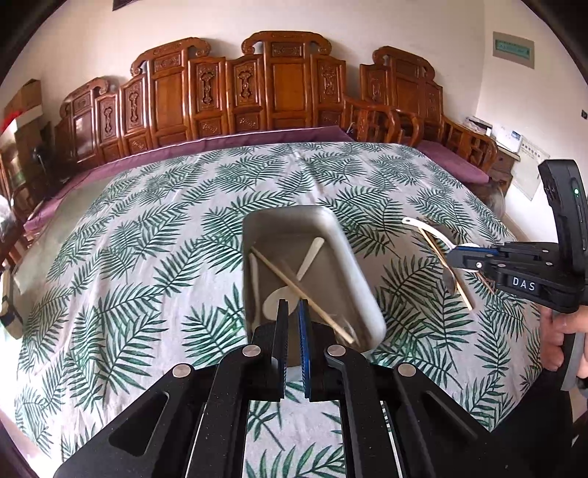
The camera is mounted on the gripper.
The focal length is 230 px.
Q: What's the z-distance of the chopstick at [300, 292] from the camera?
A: 25.4 cm.
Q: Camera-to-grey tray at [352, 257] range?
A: 24.3 cm.
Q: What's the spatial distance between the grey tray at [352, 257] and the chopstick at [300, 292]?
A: 7.1 cm.
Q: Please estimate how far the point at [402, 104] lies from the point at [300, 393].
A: 165.0 cm.
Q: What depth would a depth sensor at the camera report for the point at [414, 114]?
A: 74.1 cm.
